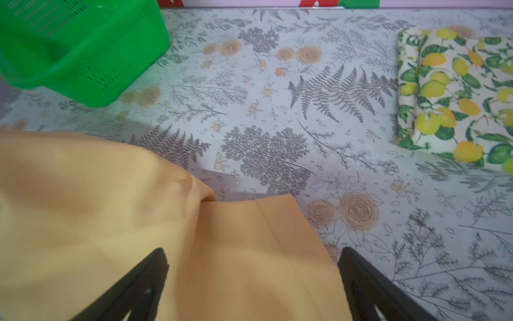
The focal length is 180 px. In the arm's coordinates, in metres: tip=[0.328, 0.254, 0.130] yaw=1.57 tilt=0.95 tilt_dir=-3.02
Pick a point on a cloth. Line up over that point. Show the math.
Cloth: at (455, 114)
Spot straight below the gripper: (269, 258)
Gap right in the picture ~ 0.208 m
Gap up in the picture ~ 0.133 m
Picture right, in the arm's axes = (cos(yaw), sin(yaw)) = (cos(1.57), sin(1.57)) = (0.001, 1.000)
Picture up, in the arm's axes = (-sin(yaw), cos(yaw)) = (-1.000, 0.001)
Move = gap right * picture right + gap up * picture up = 0.208 * (0.001, 1.000) + 0.133 * (-1.000, 0.001) = (-0.133, 0.208) m
New position = tip + move = (0.328, 0.254) + (-0.133, 0.208) = (0.195, 0.462) m
Distance to move = sqrt((-0.133)**2 + 0.208**2) = 0.247 m
Lined up before moving (within 0.02 m)? 0.247 >= 0.02, so no
